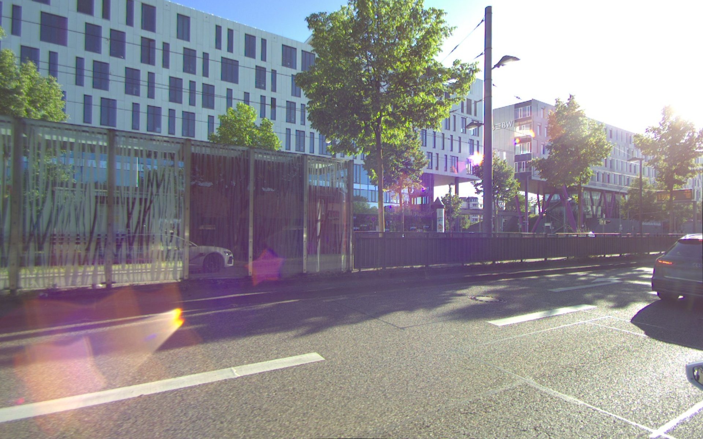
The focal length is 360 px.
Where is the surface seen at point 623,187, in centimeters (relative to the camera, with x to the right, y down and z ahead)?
(5817, -725, 7782)

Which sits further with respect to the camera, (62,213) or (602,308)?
(602,308)

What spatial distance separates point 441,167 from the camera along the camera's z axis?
61068mm

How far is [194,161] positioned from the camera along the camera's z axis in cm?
697

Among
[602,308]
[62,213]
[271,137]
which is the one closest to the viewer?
[62,213]

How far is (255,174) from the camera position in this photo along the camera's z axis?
7609mm

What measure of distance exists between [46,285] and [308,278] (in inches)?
178

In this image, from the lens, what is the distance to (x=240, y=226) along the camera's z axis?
7.40 metres

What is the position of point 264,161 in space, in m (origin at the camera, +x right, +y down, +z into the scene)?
(-1.92, -1.24, 7.70)

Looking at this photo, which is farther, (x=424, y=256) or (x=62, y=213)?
(x=424, y=256)

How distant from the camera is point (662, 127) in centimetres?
2028

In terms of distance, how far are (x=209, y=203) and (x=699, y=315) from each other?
9285mm

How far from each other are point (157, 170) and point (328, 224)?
12.2ft

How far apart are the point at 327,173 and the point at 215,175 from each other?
2463 millimetres

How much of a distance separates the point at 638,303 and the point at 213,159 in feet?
29.8

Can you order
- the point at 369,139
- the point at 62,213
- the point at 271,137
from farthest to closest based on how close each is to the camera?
the point at 271,137
the point at 369,139
the point at 62,213

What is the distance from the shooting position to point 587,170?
50.4 feet

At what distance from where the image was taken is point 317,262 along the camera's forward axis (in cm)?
838

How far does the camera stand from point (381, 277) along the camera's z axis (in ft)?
29.2

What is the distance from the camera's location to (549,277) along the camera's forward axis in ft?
35.4

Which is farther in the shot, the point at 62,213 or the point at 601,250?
the point at 601,250

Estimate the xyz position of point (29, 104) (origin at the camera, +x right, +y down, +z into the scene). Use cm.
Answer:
(-1251, -436, 1388)

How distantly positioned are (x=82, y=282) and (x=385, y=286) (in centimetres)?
575
